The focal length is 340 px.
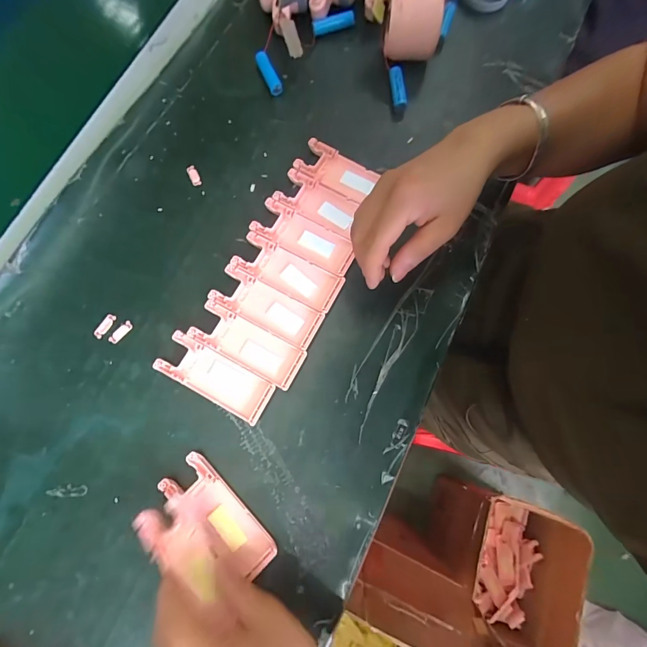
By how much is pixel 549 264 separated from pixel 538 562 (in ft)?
2.87

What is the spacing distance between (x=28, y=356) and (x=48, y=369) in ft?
0.07

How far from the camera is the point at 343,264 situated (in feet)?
1.07

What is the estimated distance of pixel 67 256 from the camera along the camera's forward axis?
327 mm

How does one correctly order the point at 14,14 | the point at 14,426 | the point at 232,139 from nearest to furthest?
the point at 14,426, the point at 232,139, the point at 14,14

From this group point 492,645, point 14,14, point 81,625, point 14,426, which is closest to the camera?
point 81,625

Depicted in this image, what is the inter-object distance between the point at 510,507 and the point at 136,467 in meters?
0.93

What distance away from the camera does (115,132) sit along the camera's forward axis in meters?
0.35

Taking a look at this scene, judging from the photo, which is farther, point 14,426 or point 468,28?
point 468,28

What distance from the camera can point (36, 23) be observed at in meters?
0.59

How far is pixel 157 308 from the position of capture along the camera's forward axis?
1.069ft

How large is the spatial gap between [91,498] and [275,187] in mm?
333

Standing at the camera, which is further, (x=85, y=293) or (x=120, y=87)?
(x=120, y=87)

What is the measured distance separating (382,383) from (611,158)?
11.58 inches

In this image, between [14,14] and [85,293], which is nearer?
[85,293]

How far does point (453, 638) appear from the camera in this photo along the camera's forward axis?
477 millimetres

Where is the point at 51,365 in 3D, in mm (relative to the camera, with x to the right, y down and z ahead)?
(-250, 39, 313)

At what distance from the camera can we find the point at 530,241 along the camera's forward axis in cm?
37.7

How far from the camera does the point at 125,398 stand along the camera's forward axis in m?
0.31

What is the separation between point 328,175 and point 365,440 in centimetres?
26.5

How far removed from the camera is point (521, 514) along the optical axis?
33.69 inches

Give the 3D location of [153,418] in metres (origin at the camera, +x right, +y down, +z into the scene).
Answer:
(-0.153, 0.085, 0.305)

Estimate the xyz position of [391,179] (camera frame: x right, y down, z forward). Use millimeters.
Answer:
(47, -99, 235)
